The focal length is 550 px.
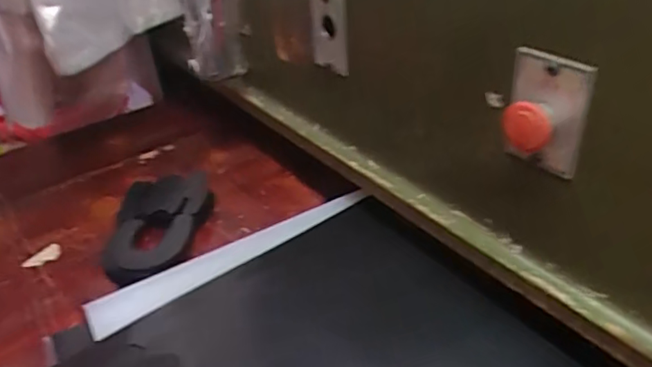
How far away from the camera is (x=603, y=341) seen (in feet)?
1.439

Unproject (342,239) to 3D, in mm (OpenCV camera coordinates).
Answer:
(20, 67, 655)

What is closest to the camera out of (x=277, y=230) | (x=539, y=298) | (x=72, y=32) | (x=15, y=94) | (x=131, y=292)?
(x=539, y=298)

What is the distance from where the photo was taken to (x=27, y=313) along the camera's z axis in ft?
2.088

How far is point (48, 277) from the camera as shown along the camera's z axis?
671mm

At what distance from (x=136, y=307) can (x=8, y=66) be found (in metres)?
0.599

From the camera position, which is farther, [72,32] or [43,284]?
[72,32]

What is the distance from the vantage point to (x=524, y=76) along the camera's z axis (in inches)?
16.66

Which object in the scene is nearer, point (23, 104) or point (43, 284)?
point (43, 284)

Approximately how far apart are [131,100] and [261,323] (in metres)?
0.736

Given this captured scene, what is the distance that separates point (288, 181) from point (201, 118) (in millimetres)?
244

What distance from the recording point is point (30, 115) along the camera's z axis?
3.189 feet

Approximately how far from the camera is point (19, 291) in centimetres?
66.5

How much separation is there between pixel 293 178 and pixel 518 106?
45.2cm

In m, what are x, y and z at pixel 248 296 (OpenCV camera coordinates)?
(-0.081, 0.118, 0.576)

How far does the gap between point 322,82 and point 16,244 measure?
1.511 feet

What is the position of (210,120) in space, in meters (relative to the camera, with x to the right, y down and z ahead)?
(-0.199, -0.109, 0.947)

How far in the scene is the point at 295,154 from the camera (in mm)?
796

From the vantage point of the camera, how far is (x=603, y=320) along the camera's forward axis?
434mm

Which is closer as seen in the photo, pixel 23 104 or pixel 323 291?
pixel 323 291

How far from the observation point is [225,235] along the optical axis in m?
0.731

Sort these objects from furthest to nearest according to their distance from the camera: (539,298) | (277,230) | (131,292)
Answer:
(277,230) → (131,292) → (539,298)

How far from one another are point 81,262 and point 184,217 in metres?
0.138
